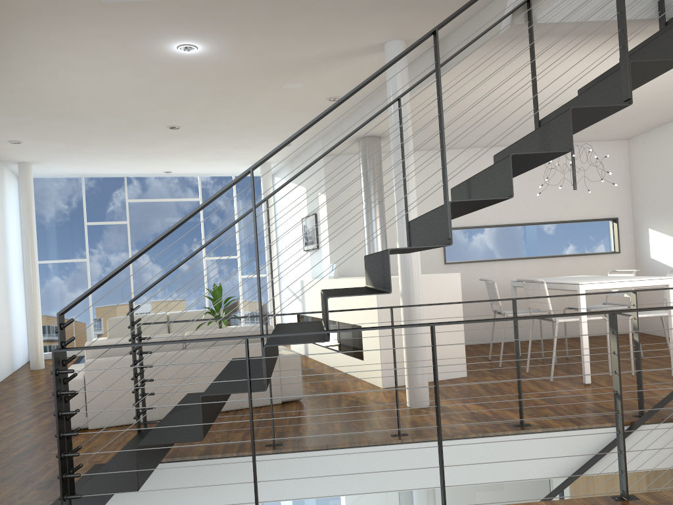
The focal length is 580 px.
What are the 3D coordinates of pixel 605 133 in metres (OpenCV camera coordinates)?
(2.87, -1.43, 6.22)

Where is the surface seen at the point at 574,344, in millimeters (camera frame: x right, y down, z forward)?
(2480, 798, 6082)

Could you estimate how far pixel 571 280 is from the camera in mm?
4625

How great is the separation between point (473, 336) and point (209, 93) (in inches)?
151

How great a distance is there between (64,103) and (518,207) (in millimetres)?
4678

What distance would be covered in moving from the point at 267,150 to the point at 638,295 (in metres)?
4.59

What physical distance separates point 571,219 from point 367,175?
258 cm

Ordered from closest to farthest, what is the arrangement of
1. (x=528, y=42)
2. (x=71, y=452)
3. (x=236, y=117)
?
(x=71, y=452)
(x=528, y=42)
(x=236, y=117)

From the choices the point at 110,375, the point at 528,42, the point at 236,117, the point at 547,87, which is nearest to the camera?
the point at 528,42

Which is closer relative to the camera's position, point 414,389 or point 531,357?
point 414,389

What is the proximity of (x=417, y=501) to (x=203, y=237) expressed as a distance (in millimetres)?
5560

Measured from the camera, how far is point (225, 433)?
136 inches

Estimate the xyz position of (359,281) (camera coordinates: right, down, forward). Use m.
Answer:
(0.19, 0.11, 4.80)

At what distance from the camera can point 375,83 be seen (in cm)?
467

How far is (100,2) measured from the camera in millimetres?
3053

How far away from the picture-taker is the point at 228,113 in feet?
17.3

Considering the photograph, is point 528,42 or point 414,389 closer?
point 528,42

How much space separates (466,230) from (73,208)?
5201 mm

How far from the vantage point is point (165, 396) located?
12.8 ft

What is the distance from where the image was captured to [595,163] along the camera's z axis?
6.62m

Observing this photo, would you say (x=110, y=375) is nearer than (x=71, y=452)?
No

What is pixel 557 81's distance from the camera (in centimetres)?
426

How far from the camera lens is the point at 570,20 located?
3179 millimetres
